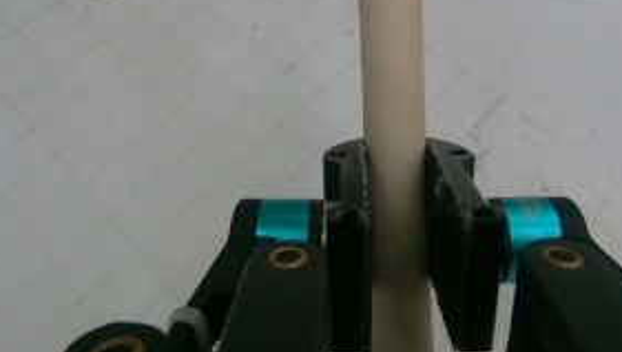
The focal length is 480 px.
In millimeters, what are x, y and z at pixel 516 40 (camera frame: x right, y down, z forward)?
(90, -59, 204)

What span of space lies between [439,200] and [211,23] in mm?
172

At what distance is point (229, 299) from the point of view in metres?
0.074

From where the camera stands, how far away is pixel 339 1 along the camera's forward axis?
0.225 metres

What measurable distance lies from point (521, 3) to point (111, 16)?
0.634 feet

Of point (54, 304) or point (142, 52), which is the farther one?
point (142, 52)

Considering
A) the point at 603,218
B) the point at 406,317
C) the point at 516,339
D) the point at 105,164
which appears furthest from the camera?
the point at 105,164

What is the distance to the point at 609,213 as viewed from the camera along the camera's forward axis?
6.47 inches

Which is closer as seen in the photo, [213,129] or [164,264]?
[164,264]

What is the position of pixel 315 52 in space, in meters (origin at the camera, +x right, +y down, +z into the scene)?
(0.002, -0.055, 0.212)

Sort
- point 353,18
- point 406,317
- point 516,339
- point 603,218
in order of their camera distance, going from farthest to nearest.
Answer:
1. point 353,18
2. point 603,218
3. point 406,317
4. point 516,339

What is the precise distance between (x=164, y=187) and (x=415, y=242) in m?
0.121

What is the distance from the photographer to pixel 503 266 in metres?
0.075

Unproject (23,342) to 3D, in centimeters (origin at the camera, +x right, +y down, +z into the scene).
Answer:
(-9.6, 5.6, 16.9)

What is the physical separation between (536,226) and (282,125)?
13.4 cm

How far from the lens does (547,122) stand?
0.603ft

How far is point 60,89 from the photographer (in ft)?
0.712

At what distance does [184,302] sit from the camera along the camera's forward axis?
0.169m

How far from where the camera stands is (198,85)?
210 mm

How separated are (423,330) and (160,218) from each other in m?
0.118

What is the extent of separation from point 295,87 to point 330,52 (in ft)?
0.079

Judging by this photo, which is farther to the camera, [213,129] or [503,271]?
[213,129]

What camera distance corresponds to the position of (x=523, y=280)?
66 mm
